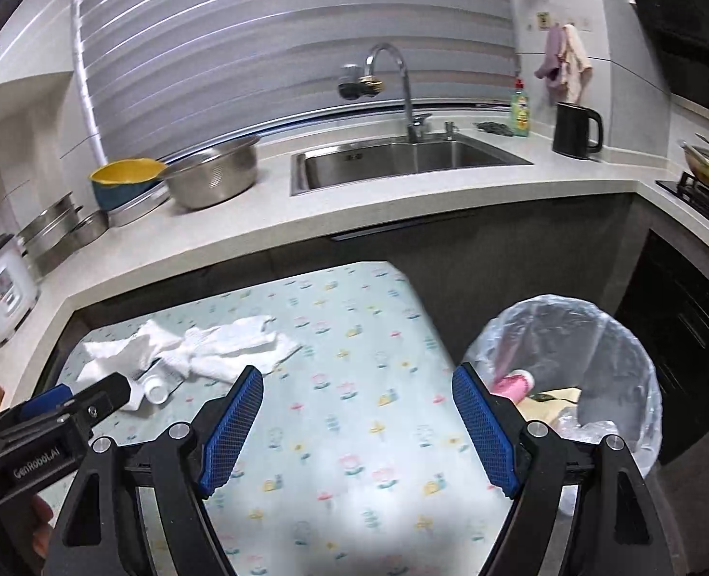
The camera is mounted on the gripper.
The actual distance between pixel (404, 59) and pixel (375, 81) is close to 0.419 metres.
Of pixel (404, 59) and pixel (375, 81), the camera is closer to pixel (375, 81).
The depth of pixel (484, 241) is 0.577 metres.
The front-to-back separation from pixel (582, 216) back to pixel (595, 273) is 0.144 metres.
